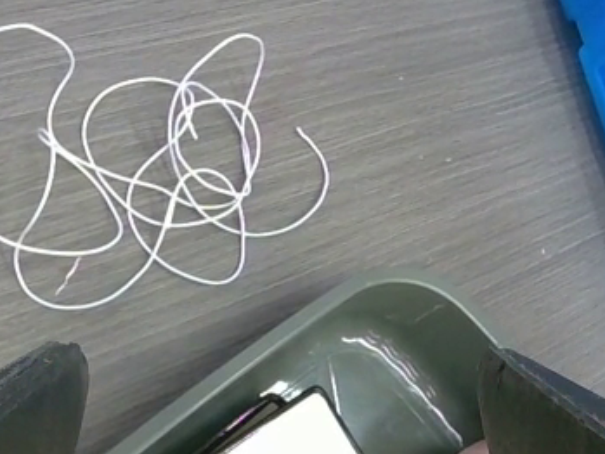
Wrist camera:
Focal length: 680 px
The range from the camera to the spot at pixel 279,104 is 42.5 cm.
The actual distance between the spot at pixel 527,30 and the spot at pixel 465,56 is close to 7.1 cm.
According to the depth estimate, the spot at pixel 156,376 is 34.2 cm from the camera.
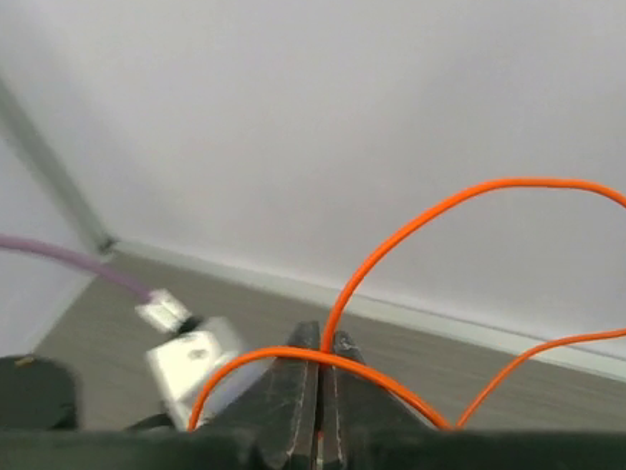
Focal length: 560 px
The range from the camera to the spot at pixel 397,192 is 56.7 cm.
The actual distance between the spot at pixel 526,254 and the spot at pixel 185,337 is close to 37.6 cm.
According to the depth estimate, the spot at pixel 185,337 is 29.9 cm from the camera.
